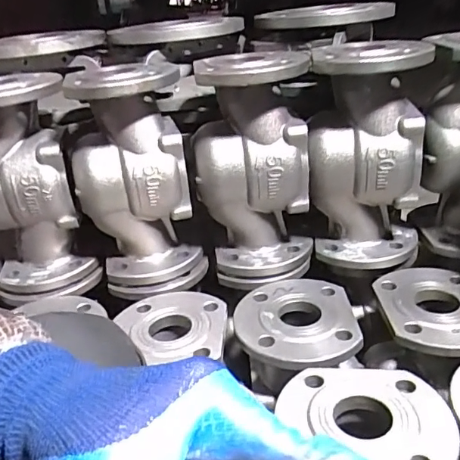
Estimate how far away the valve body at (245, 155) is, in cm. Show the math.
Edge pixels: (249, 53), (254, 288)
Real size ≈ 31.5 cm
Size in the image = sqrt((254 - 249)^2 + (288 - 53)^2) = 235 px
Focal length ≈ 490 px
Depth = focal length * real size / size in the image = 490 * 31.5 / 235 = 65.7 cm
